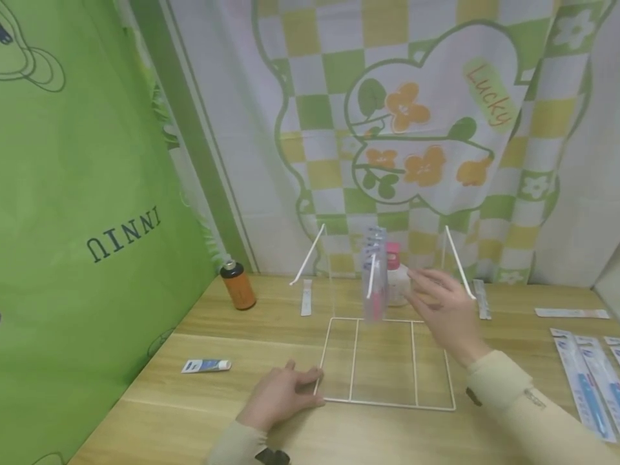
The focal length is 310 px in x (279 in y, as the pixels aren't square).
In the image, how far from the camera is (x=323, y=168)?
0.673 meters

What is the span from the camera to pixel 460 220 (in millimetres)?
645

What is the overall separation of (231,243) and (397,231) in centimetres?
47.0

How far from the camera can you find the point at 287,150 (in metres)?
0.662

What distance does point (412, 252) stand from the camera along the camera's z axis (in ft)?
2.492

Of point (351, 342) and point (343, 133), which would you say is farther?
point (351, 342)

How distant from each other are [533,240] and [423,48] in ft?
1.687

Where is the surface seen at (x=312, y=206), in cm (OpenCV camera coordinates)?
(0.6, -6.7, 73.6)

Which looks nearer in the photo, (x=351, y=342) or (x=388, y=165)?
(x=388, y=165)

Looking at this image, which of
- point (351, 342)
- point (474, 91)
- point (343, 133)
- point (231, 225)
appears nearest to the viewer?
point (474, 91)

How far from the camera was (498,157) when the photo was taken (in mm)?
551

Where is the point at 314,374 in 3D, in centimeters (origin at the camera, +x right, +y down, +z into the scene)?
(0.9, 31.0, 61.6)

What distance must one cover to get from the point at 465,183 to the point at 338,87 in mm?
317

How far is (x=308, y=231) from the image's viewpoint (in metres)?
0.777

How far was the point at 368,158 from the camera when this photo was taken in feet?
2.047

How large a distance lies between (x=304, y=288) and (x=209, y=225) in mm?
332

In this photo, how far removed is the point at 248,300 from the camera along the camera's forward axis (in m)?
0.814

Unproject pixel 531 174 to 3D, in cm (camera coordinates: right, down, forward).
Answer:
(43.0, -12.5, 56.6)

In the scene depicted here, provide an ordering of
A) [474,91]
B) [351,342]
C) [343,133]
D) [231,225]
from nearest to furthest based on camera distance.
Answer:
[474,91] < [343,133] < [351,342] < [231,225]

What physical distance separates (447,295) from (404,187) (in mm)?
291

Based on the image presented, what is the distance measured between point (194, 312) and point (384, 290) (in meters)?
0.543

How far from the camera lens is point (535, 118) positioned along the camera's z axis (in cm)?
51.9

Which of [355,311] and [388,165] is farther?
[355,311]
